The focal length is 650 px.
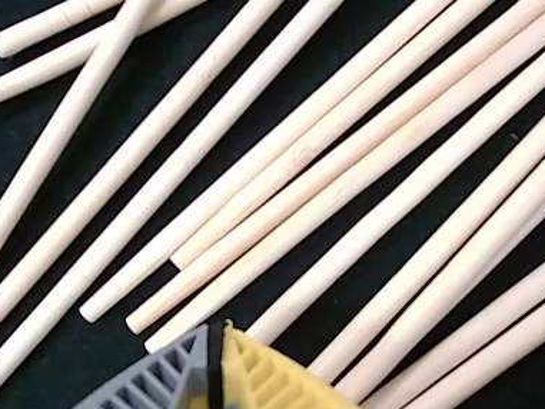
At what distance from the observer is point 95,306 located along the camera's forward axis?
14.1cm

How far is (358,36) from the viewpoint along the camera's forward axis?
149mm

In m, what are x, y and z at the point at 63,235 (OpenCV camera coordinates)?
(-0.046, 0.007, 0.143)

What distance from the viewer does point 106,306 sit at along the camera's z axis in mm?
141

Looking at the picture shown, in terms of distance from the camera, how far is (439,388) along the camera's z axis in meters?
0.13

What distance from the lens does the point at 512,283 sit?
135mm

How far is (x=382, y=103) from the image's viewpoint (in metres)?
0.14

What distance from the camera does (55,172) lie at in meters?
0.15

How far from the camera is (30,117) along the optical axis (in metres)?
0.16

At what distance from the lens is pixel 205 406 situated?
0.375 ft

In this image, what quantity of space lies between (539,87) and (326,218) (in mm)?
51

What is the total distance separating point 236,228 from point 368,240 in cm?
2.8

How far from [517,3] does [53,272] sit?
0.385 ft

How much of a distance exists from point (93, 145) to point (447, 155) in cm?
7.9

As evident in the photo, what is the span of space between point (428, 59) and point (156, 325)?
84 mm

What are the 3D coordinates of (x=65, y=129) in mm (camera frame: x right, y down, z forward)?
(-46, -17, 145)

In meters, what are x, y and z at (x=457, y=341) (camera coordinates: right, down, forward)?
(0.037, 0.027, 0.130)

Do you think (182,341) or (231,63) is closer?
(182,341)

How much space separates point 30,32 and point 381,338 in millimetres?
107

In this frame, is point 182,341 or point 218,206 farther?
point 218,206
